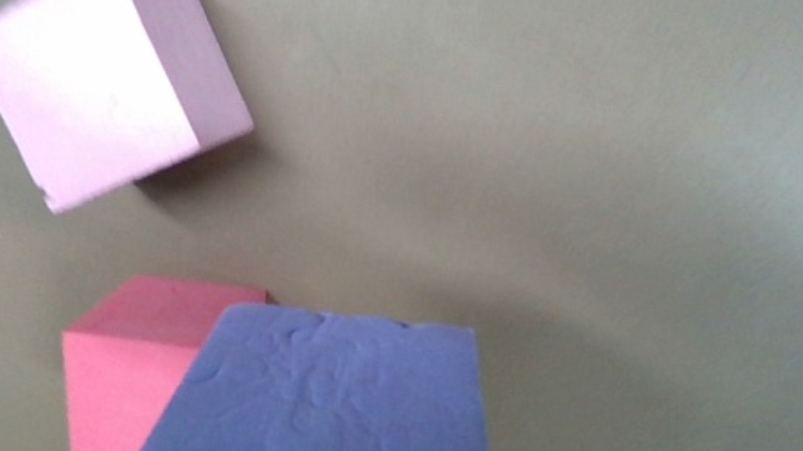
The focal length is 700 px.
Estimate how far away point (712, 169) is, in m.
0.259
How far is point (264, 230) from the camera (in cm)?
29.0
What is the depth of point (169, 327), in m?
0.257
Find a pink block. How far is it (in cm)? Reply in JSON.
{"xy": [105, 74], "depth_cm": 21.8}
